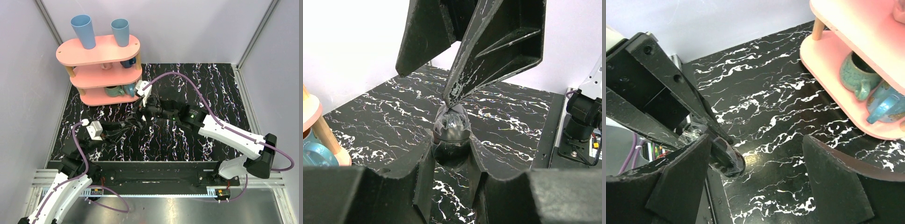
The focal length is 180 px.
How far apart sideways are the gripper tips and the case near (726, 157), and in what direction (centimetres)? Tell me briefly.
About 2.4 cm left.

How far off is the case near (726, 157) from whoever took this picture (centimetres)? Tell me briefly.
The depth is 15.7 cm.

